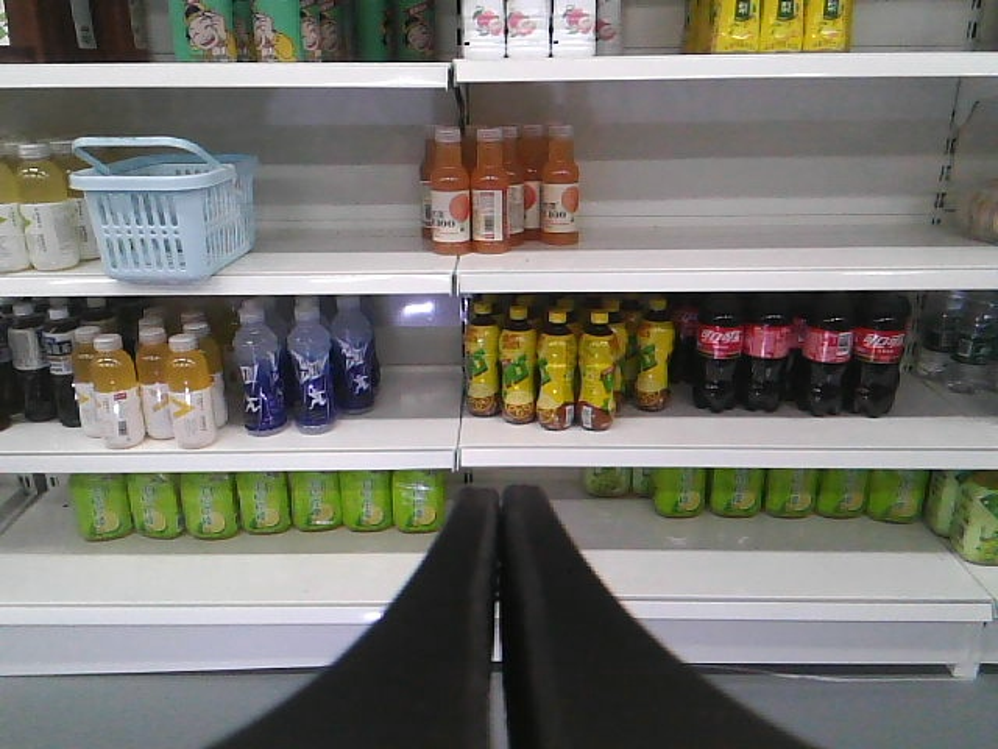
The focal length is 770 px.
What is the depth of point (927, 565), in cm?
137.1
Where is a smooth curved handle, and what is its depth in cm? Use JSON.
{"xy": [150, 141], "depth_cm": 104.1}
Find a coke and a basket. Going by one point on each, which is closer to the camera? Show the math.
Coke: pixel (719, 320), depth ≈ 132.4 cm
Basket: pixel (172, 214), depth ≈ 107.4 cm
Compare the depths: 107.4 < 132.4
Closer to the camera: basket
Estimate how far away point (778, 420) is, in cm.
134.2
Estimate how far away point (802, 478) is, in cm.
145.1
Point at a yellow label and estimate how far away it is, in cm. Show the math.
Pixel: (782, 27)
Edge pixels: (761, 25), (802, 25)
Apparent size = 802 − 761 = 41 px
Actual size ≈ 5.8 cm
Depth = focal length × actual size ÷ apparent size = 770 × 5.8 ÷ 41 = 108.9 cm
